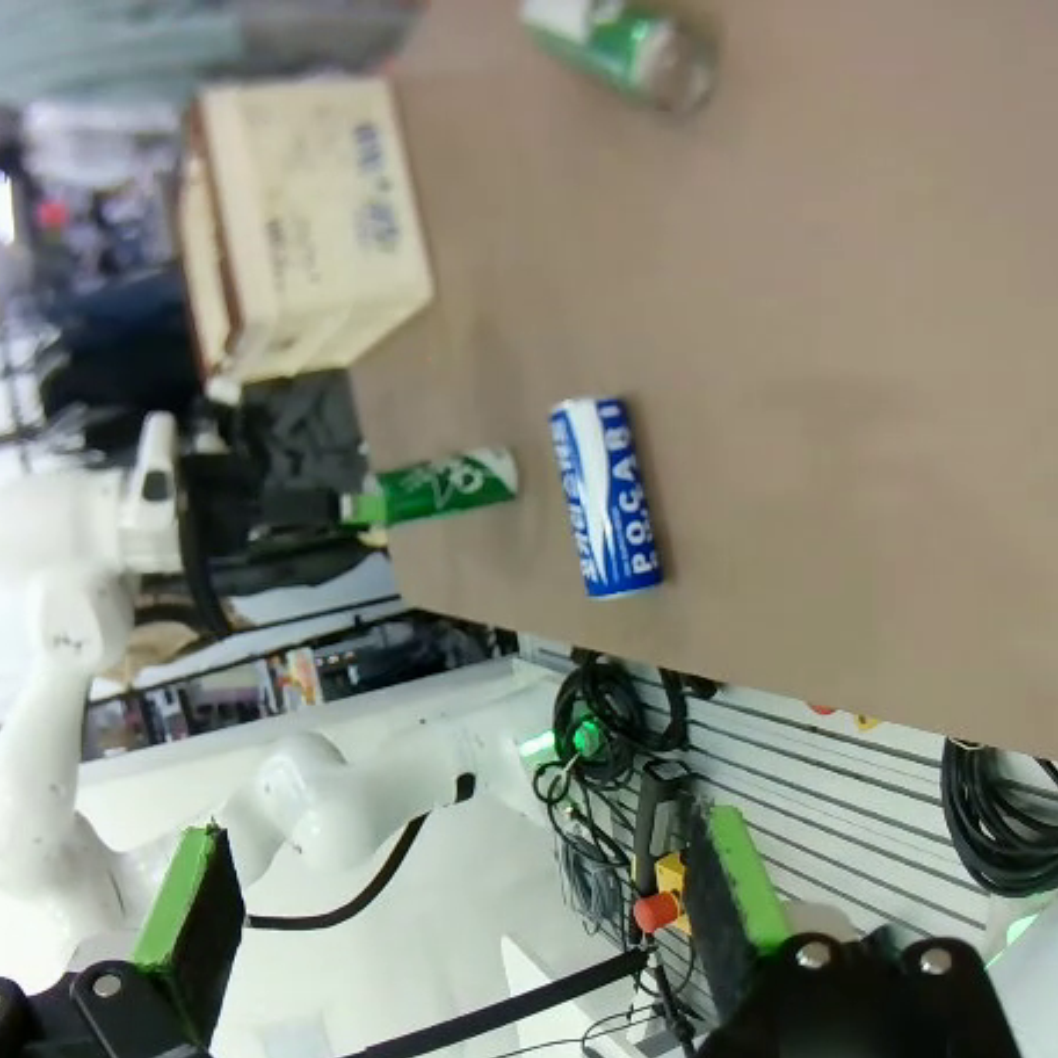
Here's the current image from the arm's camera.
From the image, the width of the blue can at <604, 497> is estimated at 0.051 m.
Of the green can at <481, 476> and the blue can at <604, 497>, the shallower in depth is the blue can.
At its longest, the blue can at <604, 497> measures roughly 0.130 m.
